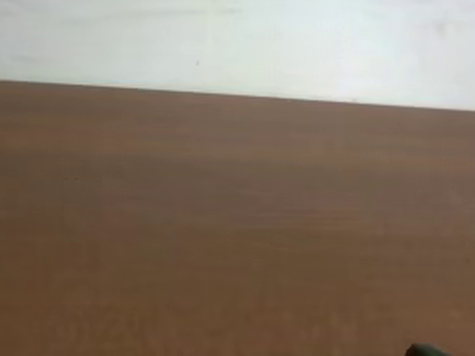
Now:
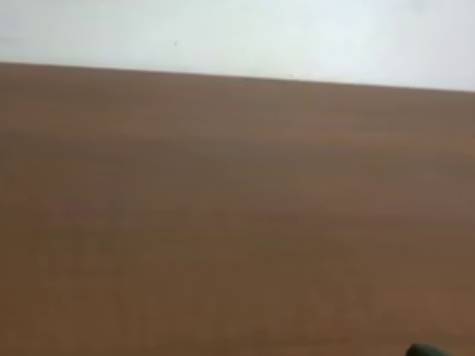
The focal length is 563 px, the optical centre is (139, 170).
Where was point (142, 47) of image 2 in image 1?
[160, 67]
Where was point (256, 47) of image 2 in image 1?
[274, 67]
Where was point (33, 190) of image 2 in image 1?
[52, 208]
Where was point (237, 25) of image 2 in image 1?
[255, 45]
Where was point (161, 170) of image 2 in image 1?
[179, 188]
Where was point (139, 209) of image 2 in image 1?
[157, 228]
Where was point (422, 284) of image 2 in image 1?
[446, 307]
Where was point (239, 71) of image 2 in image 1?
[256, 91]
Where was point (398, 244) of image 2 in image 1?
[420, 266]
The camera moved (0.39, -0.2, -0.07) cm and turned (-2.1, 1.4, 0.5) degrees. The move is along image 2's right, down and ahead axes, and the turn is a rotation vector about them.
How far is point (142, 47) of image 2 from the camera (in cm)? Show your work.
In image 1: (160, 67)
Lens distortion: small
Corrected for the turn = (160, 67) rotated by (2.1, -1.4, -0.5) degrees = (145, 45)
Disparity in x = 145 − 142 = 3 px, too small to triangulate
Estimated depth ≈ 60.9 cm
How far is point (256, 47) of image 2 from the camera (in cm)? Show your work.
In image 1: (274, 67)
Lens distortion: small
Corrected for the turn = (274, 67) rotated by (2.1, -1.4, -0.5) degrees = (259, 45)
Disparity in x = 259 − 256 = 3 px, too small to triangulate
Estimated depth ≈ 62.3 cm
